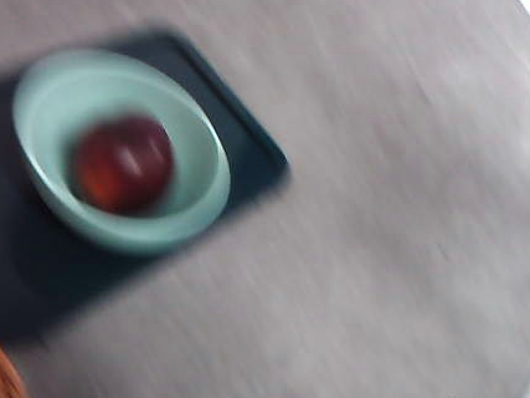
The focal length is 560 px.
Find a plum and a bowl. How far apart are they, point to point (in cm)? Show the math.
Plum: at (123, 166), depth ≈ 34.2 cm
Bowl: at (57, 103), depth ≈ 35.1 cm
Gap across the image ≈ 5.9 cm
Depth gap = 35.1 − 34.2 = 0.9 cm
Straight-line distance = √(gap across the image² + depth gap²) = √(5.9² + 0.9²) = 6.0 cm
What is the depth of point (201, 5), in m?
0.52
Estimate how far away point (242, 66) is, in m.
0.51
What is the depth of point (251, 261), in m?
0.42
